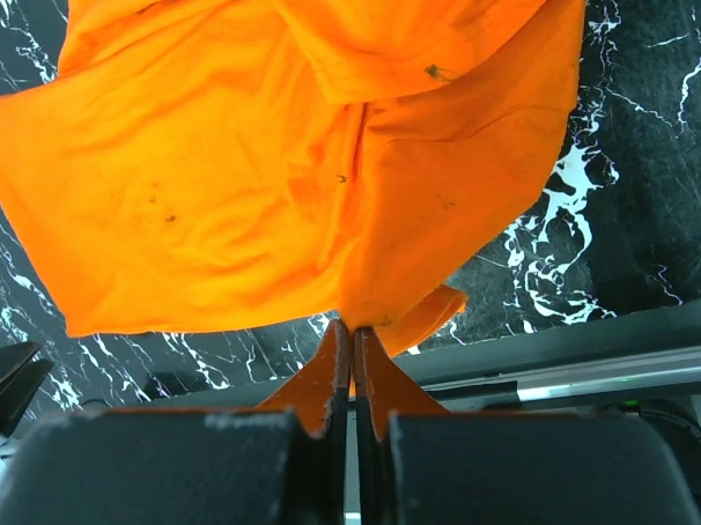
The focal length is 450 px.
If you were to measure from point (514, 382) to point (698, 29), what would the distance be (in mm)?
227

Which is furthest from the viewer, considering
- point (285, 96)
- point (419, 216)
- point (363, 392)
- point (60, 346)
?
point (60, 346)

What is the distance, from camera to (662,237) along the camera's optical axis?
0.241 meters

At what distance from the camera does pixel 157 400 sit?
1.626 feet

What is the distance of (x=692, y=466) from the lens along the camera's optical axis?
0.787ft

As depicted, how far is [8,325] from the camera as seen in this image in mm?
550

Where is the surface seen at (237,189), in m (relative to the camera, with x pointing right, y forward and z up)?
(-0.080, 0.324, 0.052)

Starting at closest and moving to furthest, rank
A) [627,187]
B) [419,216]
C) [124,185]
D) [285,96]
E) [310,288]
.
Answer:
[419,216]
[627,187]
[285,96]
[310,288]
[124,185]

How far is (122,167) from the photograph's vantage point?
355mm

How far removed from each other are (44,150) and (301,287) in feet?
0.808

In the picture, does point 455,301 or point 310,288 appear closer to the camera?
point 455,301

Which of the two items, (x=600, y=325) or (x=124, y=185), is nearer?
(x=600, y=325)

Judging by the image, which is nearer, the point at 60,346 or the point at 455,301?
the point at 455,301

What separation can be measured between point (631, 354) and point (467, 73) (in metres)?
0.202

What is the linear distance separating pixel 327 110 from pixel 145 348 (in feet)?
1.076

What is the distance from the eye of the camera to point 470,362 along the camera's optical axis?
0.328 m

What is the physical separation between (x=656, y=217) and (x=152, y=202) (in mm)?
343

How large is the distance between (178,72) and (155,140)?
5.6cm

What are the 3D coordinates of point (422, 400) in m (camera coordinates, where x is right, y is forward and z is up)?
(0.013, 0.083, -0.026)

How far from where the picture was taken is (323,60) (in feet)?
0.776

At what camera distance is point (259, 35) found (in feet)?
0.904

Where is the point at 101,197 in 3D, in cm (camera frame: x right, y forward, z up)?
(-20.6, 37.6, 5.4)

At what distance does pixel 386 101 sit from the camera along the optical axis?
24.4cm
